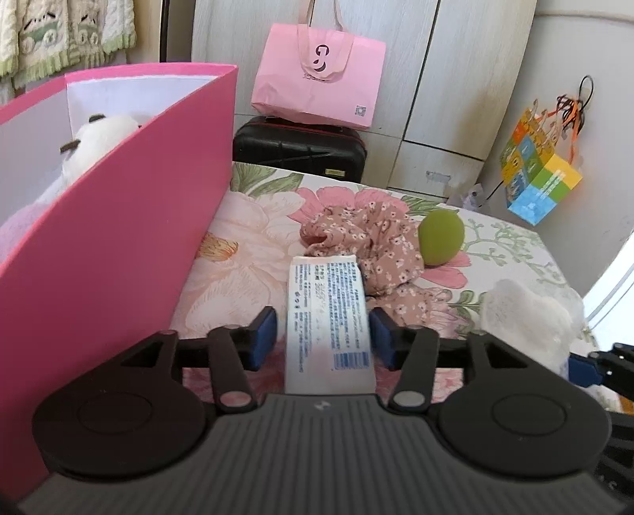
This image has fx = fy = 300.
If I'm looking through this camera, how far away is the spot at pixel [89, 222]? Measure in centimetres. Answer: 6.8cm from the camera.
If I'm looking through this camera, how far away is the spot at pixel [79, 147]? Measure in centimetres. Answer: 16.0cm from the camera.
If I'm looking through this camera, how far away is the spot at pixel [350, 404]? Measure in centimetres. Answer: 6.0cm from the camera.
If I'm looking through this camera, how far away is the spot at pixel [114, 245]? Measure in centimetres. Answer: 8.4cm from the camera.
